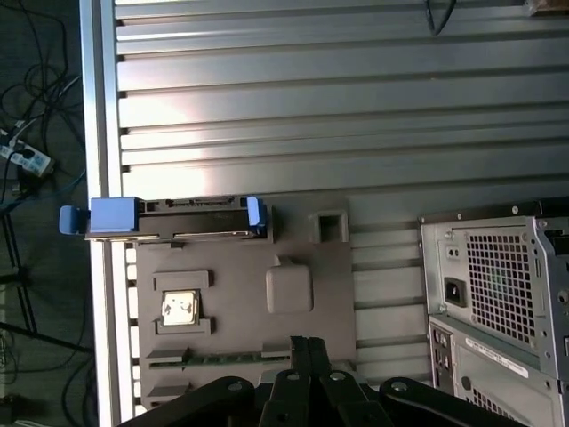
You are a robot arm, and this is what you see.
Between the grey fixture plate @ (329, 294) and the disk @ (164, 219), the distance is 20.5 centimeters.
Side to side, the width of the chip @ (180, 308) is about 3.6 centimeters.
Depth comparison of the chip @ (180, 308) and the disk @ (164, 219): the farther is the chip.
